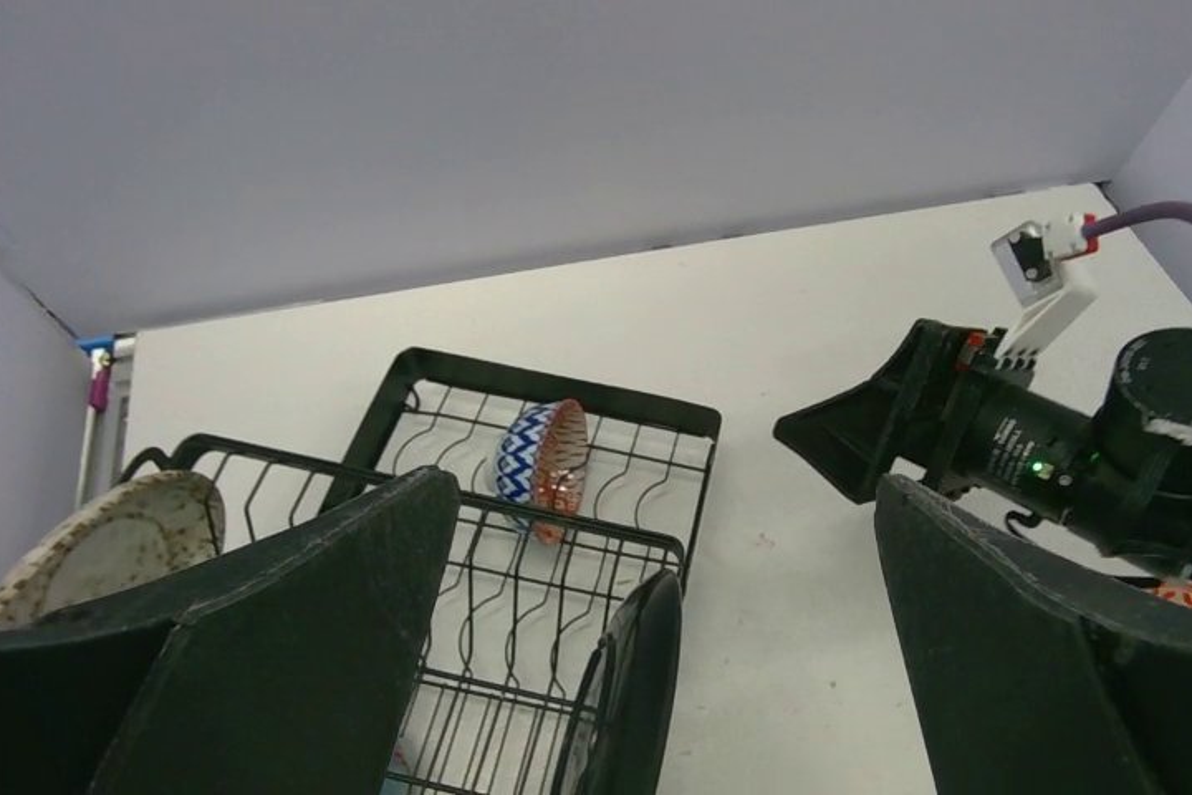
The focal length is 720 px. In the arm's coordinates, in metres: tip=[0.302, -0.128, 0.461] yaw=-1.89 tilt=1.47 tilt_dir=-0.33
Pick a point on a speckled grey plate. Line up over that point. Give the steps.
Speckled grey plate: pixel (113, 537)
Spot straight below the gripper: (636, 650)
Error right in the picture ≈ -0.229 m
Error up in the picture ≈ 0.052 m
Picture right, in the arm's axes = (cos(yaw), sin(yaw)) = (cos(-1.89), sin(-1.89)) = (-0.314, -0.949)
Picture up, in the arm's axes = (-sin(yaw), cos(yaw)) = (0.949, -0.314)
Move = error right × picture right + error up × picture up = -0.229 × (-0.314, -0.949) + 0.052 × (0.949, -0.314) = (0.121, 0.201) m
New position = tip + move = (0.302, -0.128) + (0.121, 0.201) = (0.423, 0.073) m
Distance to move = √(0.121² + 0.201²) = 0.235 m
Lined up to begin with (within 0.02 m)? 0.235 ≥ 0.02, so no
